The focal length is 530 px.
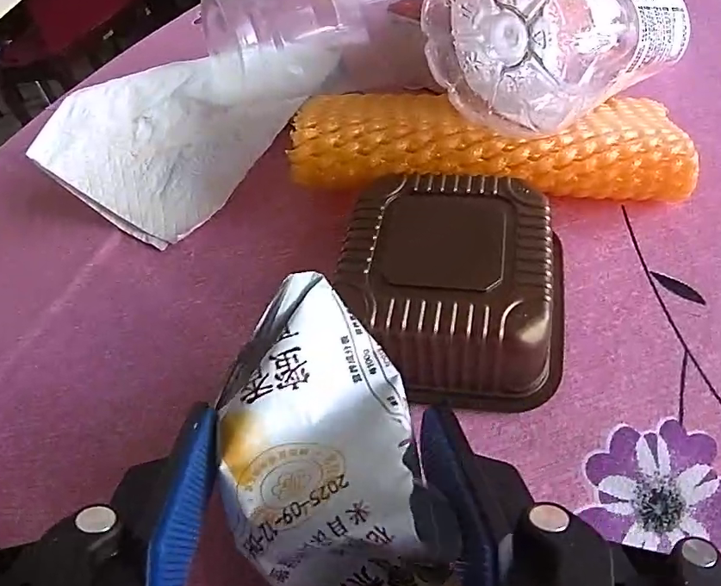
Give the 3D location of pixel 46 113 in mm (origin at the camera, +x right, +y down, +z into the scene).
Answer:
(-219, -128, 311)

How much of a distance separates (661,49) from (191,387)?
19.1 centimetres

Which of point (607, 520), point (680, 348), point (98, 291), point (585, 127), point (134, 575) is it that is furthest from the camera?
point (98, 291)

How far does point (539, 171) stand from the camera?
0.158 metres

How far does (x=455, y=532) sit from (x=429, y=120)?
125 mm

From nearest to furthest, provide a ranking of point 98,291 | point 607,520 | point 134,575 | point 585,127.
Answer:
point 134,575
point 607,520
point 585,127
point 98,291

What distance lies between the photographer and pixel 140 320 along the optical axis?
180 millimetres

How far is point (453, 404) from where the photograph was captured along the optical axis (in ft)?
0.463

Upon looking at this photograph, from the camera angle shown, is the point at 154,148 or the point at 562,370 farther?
the point at 154,148

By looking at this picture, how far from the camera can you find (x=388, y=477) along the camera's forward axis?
0.322ft

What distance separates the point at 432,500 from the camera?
0.095 metres

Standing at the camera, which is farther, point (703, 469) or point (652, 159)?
point (652, 159)

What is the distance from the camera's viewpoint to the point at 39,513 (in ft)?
0.452

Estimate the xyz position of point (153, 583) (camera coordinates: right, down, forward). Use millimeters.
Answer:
(-30, 43, 66)

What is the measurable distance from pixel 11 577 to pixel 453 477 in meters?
0.079

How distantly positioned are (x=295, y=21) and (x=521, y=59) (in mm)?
103

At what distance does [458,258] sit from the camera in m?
0.136

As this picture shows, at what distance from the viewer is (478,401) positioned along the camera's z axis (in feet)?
0.453

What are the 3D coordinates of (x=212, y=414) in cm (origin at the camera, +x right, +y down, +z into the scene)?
(-3.2, 2.7, 11.1)

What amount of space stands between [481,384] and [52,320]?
0.540 feet

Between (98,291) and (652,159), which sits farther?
(98,291)

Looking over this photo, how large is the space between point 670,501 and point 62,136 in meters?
0.253

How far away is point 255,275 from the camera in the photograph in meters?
0.183
